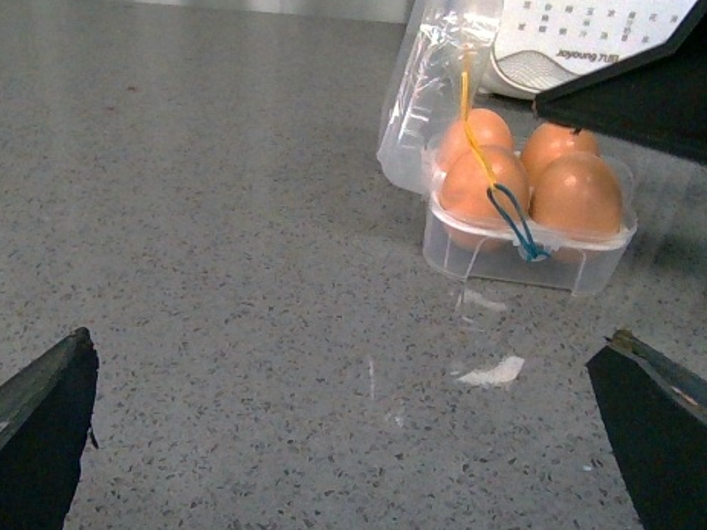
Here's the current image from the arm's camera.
<question>how wide the smooth orange-brown egg at x=576, y=199 is? A rough figure will do.</question>
<answer>around 4 centimeters</answer>
